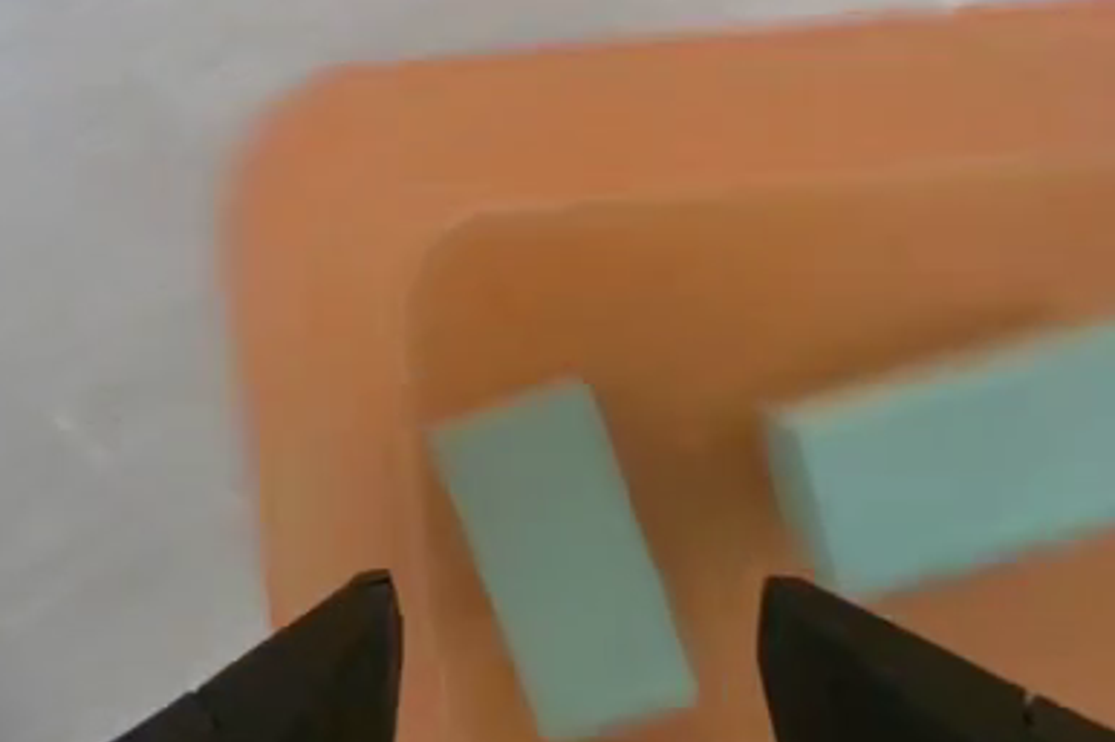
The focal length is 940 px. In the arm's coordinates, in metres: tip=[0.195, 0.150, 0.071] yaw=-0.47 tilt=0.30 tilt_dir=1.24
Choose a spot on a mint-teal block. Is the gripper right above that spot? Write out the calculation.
Mint-teal block: at (527, 460)
Where the gripper would land: (572, 547)
Gap right in the picture ≈ -0.007 m
Gap up in the picture ≈ 0.014 m
Picture right, in the arm's axes = (cos(yaw), sin(yaw)) = (cos(-0.47), sin(-0.47)) = (0.892, -0.453)
Picture up, in the arm's axes = (-sin(yaw), cos(yaw)) = (0.453, 0.892)
Move = gap right × picture right + gap up × picture up = -0.007 × (0.892, -0.453) + 0.014 × (0.453, 0.892) = (0.000, 0.016) m
Goal = tip + move = (0.195, 0.150) + (0.000, 0.016) = (0.195, 0.166) m
Distance to move = √(0.000² + 0.016²) = 0.016 m
Lined up (within 0.02 m)? 0.016 < 0.02, so yes
